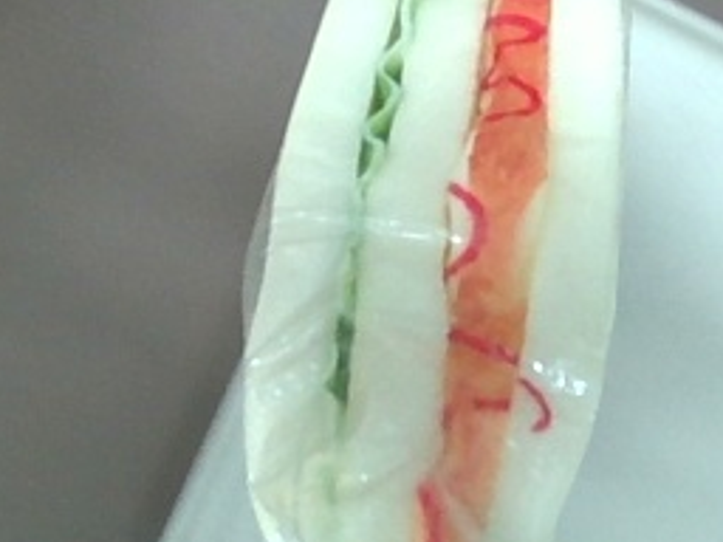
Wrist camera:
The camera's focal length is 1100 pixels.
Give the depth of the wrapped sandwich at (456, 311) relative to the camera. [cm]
Maybe 12.8 centimeters.

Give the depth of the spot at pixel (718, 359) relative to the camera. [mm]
Depth: 336 millimeters.

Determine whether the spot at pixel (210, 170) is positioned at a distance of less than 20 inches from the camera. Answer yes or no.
Yes.

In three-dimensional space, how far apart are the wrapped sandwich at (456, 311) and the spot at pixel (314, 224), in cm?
Approximately 2.0 centimeters.

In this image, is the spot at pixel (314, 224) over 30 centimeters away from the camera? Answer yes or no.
No.

